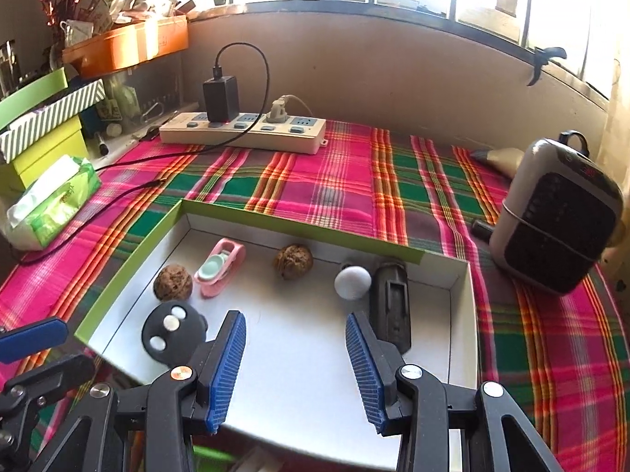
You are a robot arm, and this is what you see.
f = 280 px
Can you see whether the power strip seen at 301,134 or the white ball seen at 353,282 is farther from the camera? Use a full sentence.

Of the power strip seen at 301,134 and the white ball seen at 353,282, the one farther from the camera is the power strip.

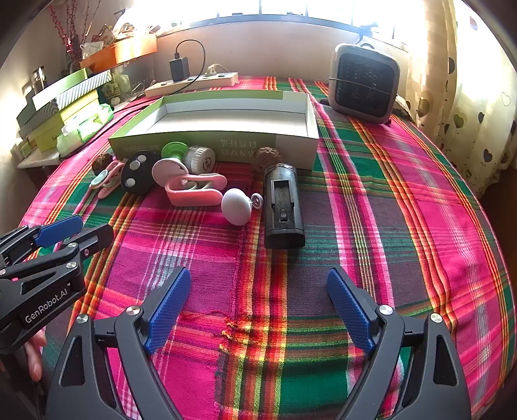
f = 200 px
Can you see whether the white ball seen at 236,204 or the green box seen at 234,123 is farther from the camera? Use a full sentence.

Of the white ball seen at 236,204 and the green box seen at 234,123, the one farther from the camera is the green box.

